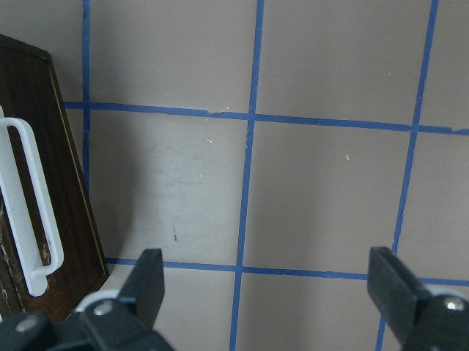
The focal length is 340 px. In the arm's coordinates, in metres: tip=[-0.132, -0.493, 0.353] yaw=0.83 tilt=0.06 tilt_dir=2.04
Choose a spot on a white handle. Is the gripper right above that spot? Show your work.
White handle: at (34, 272)
Where the gripper would land: (248, 166)
Gap right in the image ≈ -0.223 m
Gap up in the image ≈ -0.086 m
Image right, in the arm's axes = (cos(yaw), sin(yaw)) = (cos(0.83), sin(0.83)) = (0.675, 0.738)
Image up, in the arm's axes = (-sin(yaw), cos(yaw)) = (-0.738, 0.675)
Move = gap right × image right + gap up × image up = -0.223 × (0.675, 0.738) + (-0.086) × (-0.738, 0.675) = (-0.087, -0.223) m
New position = tip + move = (-0.132, -0.493) + (-0.087, -0.223) = (-0.219, -0.716) m
Distance to move = √((-0.087)² + (-0.223)²) = 0.239 m
Lined up (within 0.02 m)? 0.239 ≥ 0.02, so no
